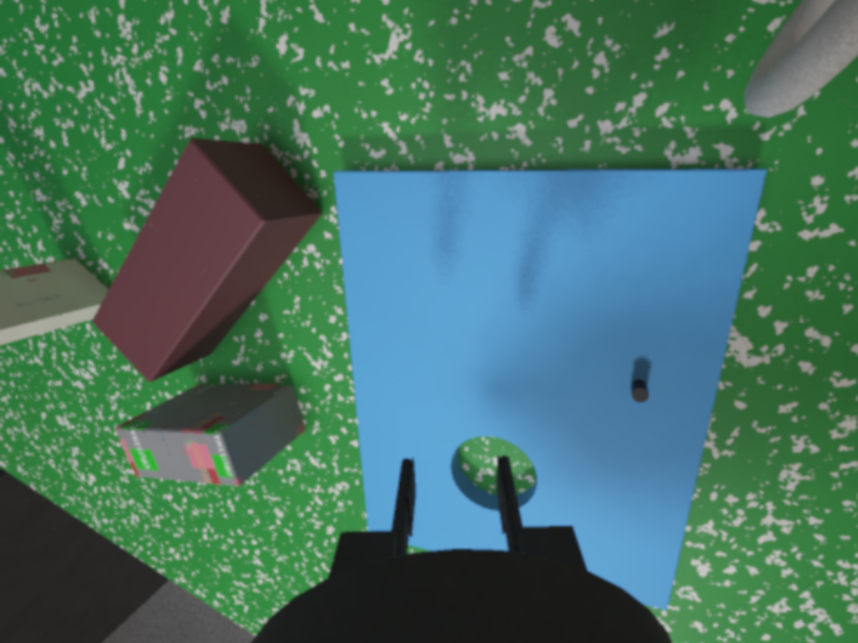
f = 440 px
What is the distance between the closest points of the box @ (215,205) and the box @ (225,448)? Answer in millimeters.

17 millimeters

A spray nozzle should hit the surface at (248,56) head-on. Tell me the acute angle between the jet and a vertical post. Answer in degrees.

0°

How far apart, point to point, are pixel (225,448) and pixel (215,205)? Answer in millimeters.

100 millimeters

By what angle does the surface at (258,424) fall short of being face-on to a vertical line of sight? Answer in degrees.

90°

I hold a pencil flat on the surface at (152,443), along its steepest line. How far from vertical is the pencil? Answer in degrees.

90°

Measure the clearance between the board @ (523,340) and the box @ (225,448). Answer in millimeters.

39 millimeters

